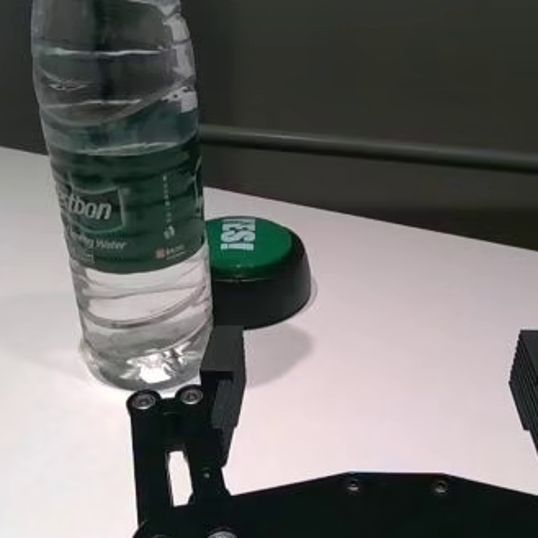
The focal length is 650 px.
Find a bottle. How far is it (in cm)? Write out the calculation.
Position in the image: (113, 67)
Opposite edges: (43, 133), (197, 120)
Apparent span = √((197 - 43)² + (133 - 120)²) = 155 px
Real span ≈ 5.9 cm
Distance from the camera = focal length × real span / apparent span = 650 × 5.9 / 155 = 24.7 cm
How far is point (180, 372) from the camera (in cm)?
31.1
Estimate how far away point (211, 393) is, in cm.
15.1
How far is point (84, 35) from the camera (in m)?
0.23
